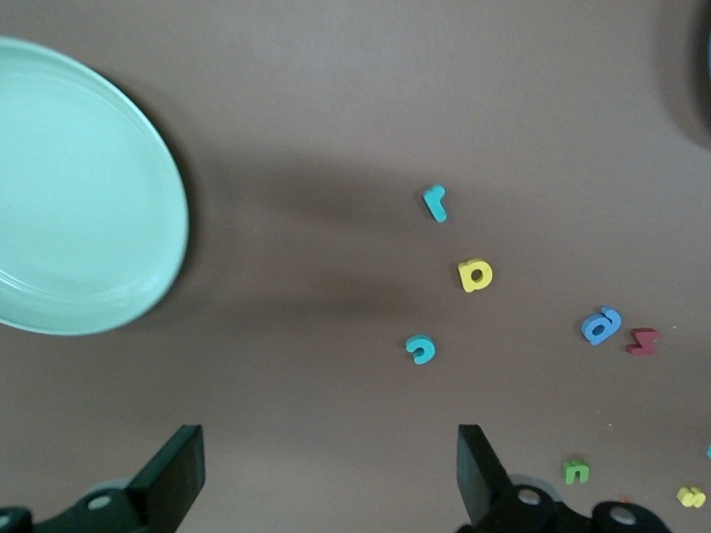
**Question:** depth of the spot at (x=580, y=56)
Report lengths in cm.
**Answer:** It's roughly 29.8 cm from the lens.

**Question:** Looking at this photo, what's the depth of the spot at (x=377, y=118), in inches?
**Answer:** Roughly 12.0 in.

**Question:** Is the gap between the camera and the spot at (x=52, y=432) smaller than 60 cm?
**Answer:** yes

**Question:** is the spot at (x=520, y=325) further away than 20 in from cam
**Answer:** no

